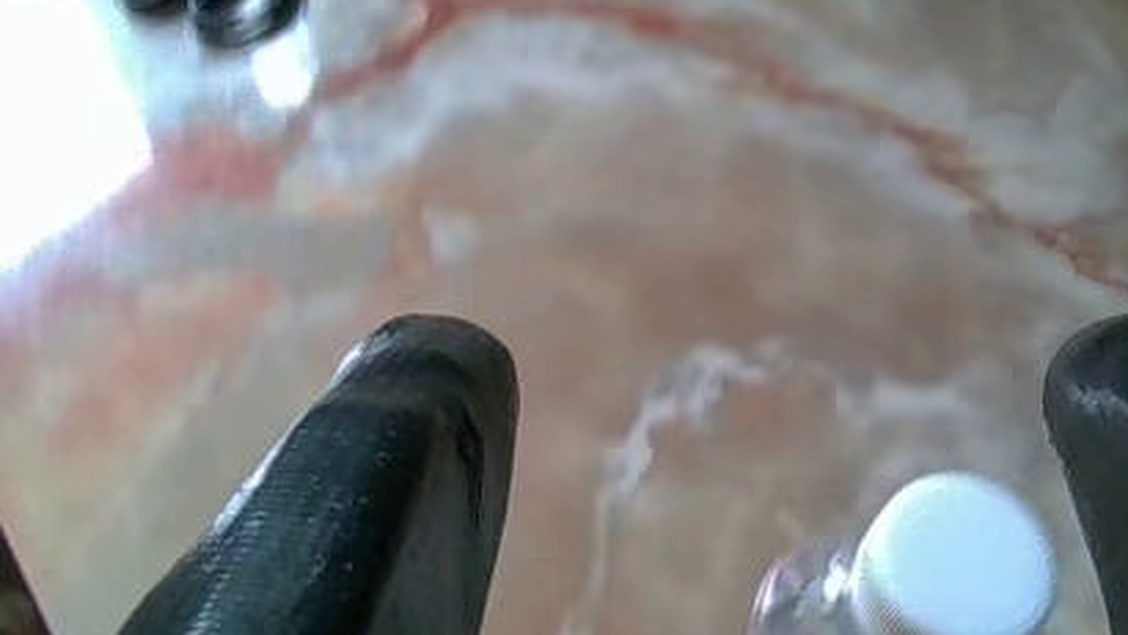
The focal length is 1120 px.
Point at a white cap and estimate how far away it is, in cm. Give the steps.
Pixel: (953, 570)
Endpoints: (871, 525), (1031, 632)
Size in the image = sqrt((1031 - 871)^2 + (632 - 525)^2) = 192 px
Real size: about 2.8 cm
Depth = focal length * real size / size in the image = 1120 * 2.8 / 192 = 16.3 cm
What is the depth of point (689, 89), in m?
0.406
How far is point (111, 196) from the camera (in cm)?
35.6
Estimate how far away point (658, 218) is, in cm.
37.1
